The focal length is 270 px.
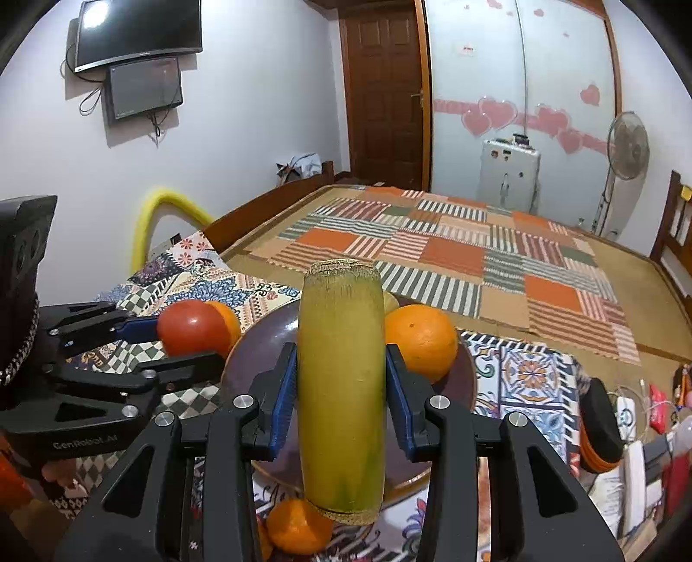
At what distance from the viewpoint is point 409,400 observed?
0.08m

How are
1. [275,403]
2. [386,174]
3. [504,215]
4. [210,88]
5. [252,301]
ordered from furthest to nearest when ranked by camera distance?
[386,174]
[210,88]
[504,215]
[252,301]
[275,403]

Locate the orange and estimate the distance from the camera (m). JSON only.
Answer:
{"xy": [422, 341], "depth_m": 0.167}

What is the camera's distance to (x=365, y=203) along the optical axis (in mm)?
1074

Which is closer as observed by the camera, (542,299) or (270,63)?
(542,299)

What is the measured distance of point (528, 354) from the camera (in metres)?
0.20

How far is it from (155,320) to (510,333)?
0.57 m

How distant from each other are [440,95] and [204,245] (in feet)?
5.97

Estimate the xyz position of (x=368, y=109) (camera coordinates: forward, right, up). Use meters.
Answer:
(2.227, 0.305, 1.772)

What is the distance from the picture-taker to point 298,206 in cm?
109.9

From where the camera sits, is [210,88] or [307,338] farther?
[210,88]

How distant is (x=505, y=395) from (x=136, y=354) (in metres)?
0.36

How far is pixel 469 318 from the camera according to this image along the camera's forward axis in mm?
506

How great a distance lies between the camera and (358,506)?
8.6 cm

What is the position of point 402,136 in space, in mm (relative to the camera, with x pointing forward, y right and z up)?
(2250, 624, 1458)

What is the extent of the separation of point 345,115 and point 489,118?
151.2 centimetres

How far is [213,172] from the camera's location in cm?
132.6

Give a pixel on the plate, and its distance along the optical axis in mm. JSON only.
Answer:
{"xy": [263, 346], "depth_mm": 225}

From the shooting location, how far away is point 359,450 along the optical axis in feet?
0.29
